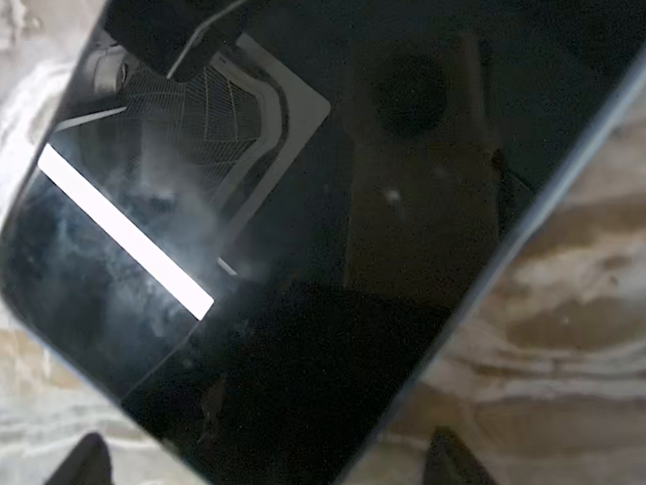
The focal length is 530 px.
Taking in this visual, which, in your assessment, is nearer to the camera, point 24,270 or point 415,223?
point 415,223

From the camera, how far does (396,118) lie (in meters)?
0.086

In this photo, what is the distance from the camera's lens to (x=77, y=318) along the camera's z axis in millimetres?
113

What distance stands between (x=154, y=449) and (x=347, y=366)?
0.158ft

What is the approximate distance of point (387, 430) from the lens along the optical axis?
0.106 metres

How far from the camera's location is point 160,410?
4.51 inches

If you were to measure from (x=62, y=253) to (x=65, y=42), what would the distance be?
4.1 cm

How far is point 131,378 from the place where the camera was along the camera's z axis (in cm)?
11.4

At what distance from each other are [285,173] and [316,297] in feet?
0.071

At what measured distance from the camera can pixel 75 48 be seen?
0.315 ft

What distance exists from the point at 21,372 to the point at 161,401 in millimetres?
36

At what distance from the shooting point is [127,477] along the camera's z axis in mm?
122

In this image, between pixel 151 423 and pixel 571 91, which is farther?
pixel 151 423

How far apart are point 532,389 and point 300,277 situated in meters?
0.043

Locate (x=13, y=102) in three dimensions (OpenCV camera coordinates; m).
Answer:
(-0.065, -0.027, 0.102)

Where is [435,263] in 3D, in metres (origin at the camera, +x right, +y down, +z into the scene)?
(0.018, 0.002, 0.092)

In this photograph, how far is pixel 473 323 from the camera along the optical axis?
0.098 m

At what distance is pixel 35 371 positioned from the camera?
119 mm

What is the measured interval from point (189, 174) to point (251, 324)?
2.9 centimetres

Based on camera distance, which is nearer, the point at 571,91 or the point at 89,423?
the point at 571,91

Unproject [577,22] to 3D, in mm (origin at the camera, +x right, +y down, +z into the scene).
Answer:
(37, -31, 78)
